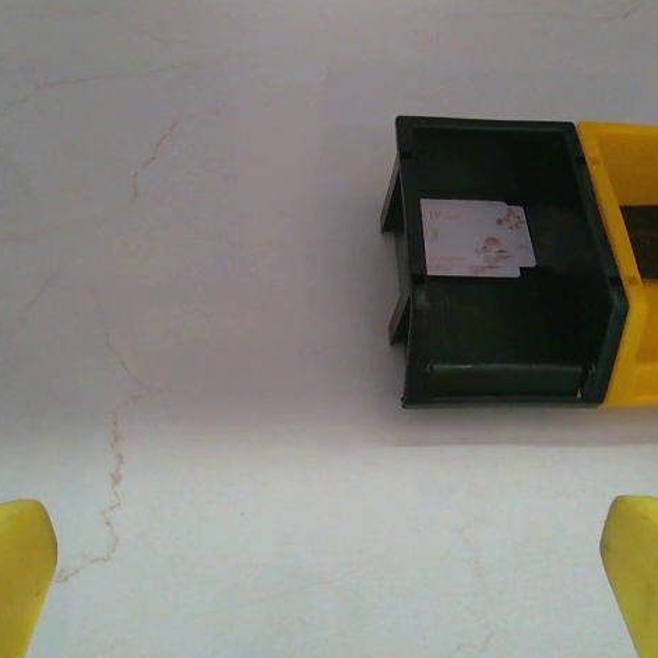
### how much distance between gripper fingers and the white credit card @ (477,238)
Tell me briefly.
About 337 millimetres.

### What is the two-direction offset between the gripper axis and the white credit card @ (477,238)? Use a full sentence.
The gripper should go 111 millimetres to the right and 45 millimetres down.

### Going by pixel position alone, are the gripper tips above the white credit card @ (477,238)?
No.

